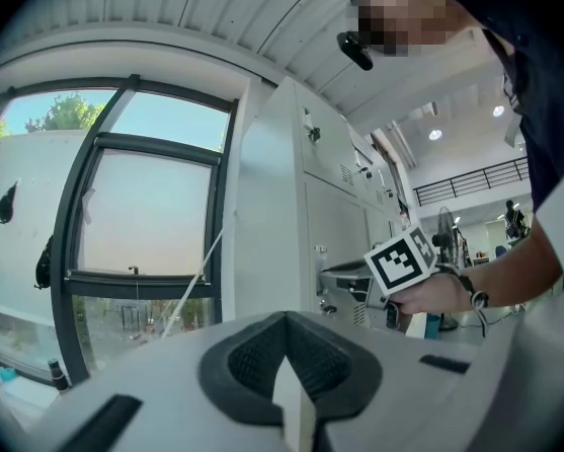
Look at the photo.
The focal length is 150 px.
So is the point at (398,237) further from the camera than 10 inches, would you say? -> No
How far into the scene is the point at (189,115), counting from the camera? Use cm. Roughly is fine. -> That's 97 centimeters.
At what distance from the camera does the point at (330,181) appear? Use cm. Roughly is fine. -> About 41 centimeters.
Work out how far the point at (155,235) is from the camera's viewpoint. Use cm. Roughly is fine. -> It's roughly 72 centimeters from the lens.
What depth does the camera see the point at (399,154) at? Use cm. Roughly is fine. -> 473 centimeters or so.
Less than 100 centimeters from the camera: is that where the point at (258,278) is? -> Yes
